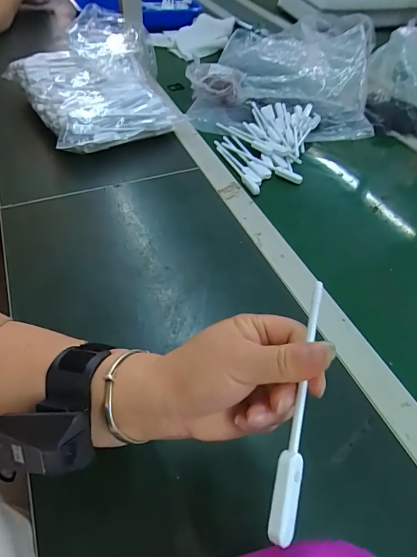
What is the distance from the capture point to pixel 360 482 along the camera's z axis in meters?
0.298

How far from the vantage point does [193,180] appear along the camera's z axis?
0.562 m

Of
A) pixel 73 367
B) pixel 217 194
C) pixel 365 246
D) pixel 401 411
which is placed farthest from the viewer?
pixel 217 194

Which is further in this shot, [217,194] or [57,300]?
[217,194]

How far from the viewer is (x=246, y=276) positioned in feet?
1.391

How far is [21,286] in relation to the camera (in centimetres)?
42.3

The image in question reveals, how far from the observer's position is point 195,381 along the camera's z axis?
8.50 inches

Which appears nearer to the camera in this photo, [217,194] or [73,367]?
[73,367]

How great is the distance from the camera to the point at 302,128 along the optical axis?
658 millimetres

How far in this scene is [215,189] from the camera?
55.0cm

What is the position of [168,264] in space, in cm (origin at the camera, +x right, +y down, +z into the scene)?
(-4.8, -1.7, 43.9)

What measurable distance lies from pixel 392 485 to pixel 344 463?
39 millimetres

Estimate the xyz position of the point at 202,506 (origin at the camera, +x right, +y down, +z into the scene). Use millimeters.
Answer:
(-5, 193, 308)

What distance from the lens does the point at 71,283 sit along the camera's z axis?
43.0 centimetres

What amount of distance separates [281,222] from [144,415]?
0.368m

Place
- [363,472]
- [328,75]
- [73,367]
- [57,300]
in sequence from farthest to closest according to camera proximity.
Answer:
[328,75] → [57,300] → [363,472] → [73,367]

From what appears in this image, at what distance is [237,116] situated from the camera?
0.707 m

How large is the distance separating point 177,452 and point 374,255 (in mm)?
343

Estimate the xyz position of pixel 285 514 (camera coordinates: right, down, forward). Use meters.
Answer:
(0.040, 0.123, 0.190)

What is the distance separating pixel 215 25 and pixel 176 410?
3.653 ft

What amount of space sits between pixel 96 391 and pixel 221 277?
0.220 metres

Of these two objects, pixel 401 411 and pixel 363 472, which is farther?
pixel 401 411

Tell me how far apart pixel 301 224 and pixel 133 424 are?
1.223 feet
